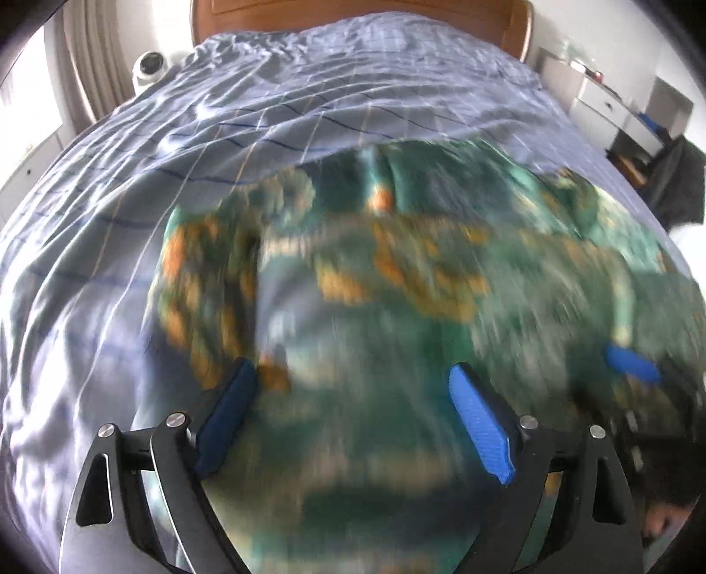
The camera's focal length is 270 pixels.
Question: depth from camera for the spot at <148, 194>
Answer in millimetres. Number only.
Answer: 159

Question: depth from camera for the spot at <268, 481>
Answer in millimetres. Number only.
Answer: 76

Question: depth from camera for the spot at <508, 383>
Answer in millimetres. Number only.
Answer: 103

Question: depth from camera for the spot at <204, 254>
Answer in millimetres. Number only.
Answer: 130

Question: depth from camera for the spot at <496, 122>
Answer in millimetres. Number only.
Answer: 366

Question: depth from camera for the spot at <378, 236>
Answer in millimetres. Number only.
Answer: 143

